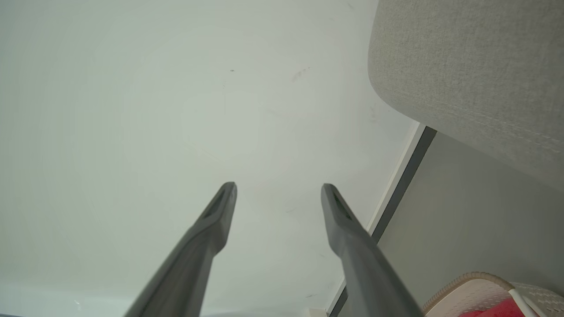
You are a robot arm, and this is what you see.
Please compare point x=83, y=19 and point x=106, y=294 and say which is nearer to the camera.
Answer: point x=83, y=19
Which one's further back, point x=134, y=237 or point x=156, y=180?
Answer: point x=134, y=237
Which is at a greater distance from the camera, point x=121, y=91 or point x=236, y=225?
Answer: point x=236, y=225
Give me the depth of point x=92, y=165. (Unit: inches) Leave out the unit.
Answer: 24.9
